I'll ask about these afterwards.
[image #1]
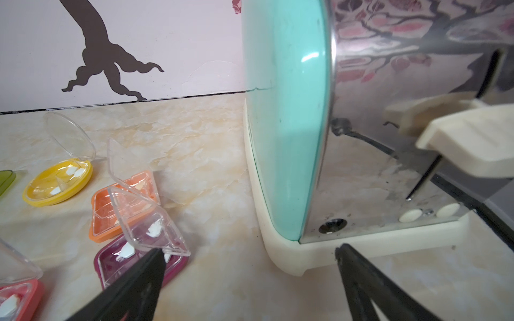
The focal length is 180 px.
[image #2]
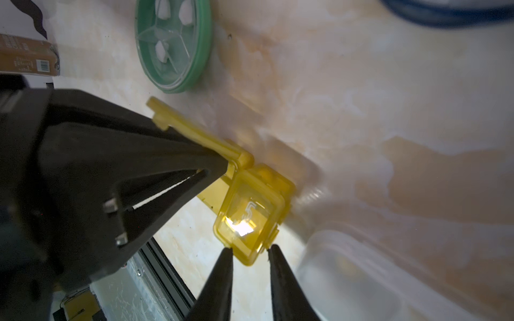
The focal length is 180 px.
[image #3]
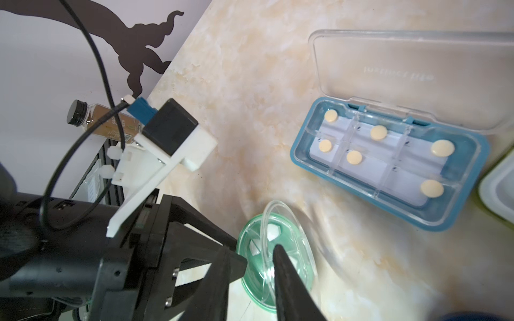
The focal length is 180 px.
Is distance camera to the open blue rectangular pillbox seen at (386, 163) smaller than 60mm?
no
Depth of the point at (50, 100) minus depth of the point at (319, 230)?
202mm
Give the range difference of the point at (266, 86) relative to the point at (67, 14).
-76mm
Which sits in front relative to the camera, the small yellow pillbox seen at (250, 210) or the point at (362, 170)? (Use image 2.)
the point at (362, 170)
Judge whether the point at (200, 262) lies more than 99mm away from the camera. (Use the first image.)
yes
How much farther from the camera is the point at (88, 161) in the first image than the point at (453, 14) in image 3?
120mm
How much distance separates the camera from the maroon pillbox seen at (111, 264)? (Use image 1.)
168mm
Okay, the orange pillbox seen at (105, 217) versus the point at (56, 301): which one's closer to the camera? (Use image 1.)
the point at (56, 301)
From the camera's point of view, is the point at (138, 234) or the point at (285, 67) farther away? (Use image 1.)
the point at (138, 234)
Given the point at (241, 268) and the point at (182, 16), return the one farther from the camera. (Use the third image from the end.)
the point at (182, 16)
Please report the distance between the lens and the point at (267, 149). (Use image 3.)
209mm
